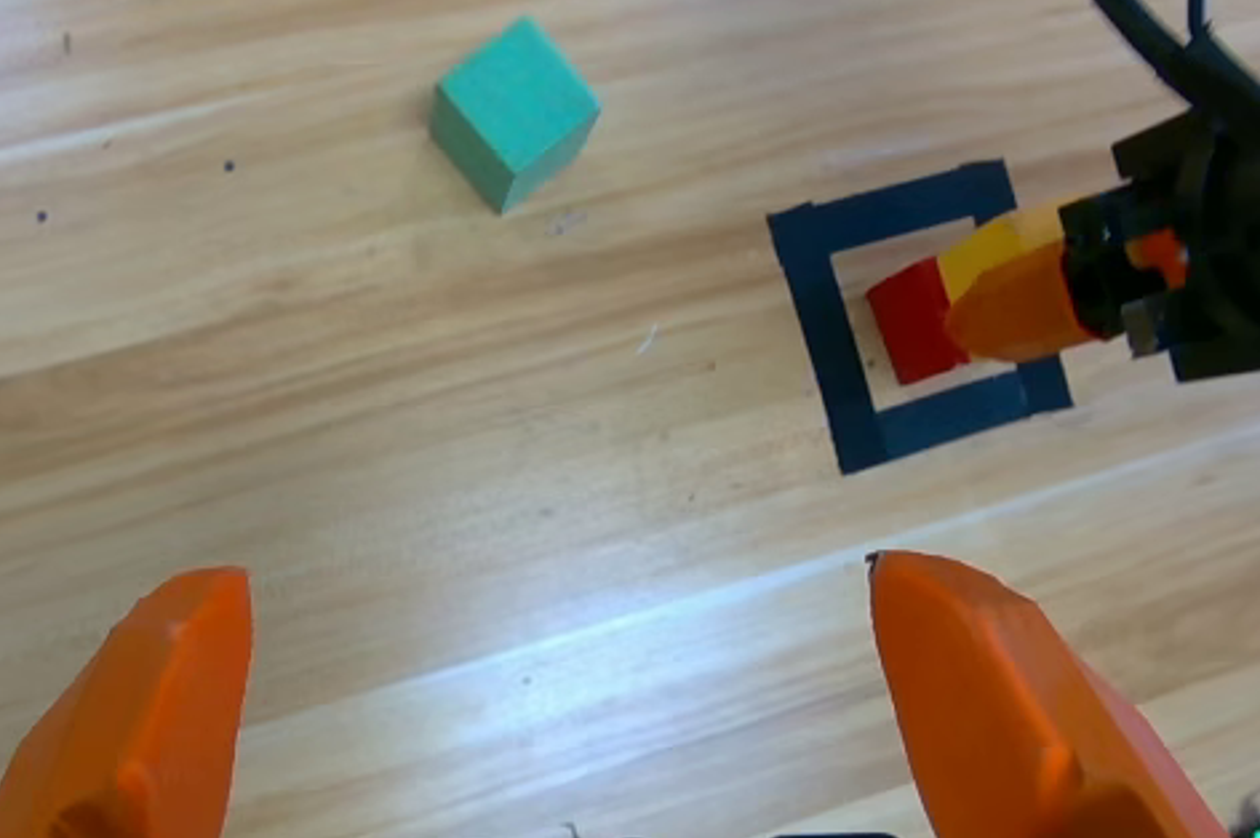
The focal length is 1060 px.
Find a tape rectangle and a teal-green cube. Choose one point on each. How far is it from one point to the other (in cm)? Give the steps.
Tape rectangle: at (836, 334), depth: about 40.1 cm
Teal-green cube: at (516, 113), depth: about 34.7 cm
Offset across the image: about 13.8 cm
Depth offset = 40.1 - 34.7 = 5.4 cm
Straight-line distance = sqrt(offset across the image^2 + depth offset^2) = sqrt(13.8^2 + 5.4^2) = 14.8 cm
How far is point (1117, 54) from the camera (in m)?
0.42
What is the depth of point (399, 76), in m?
0.38
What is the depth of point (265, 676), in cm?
36.8
